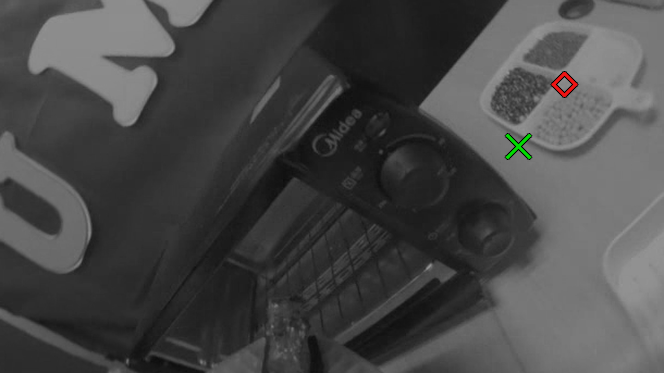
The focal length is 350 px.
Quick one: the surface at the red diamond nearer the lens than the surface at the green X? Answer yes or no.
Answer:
yes
